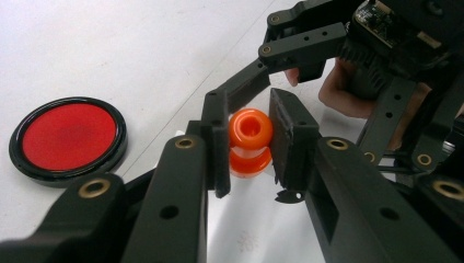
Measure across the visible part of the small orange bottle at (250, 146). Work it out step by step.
Physical size ~ 3.3 cm
Endpoints: (250, 109), (250, 176)
Size in pixels = 176 - 109 = 67 px
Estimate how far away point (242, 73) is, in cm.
13.6
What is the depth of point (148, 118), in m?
0.196
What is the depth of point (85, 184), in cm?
6.1
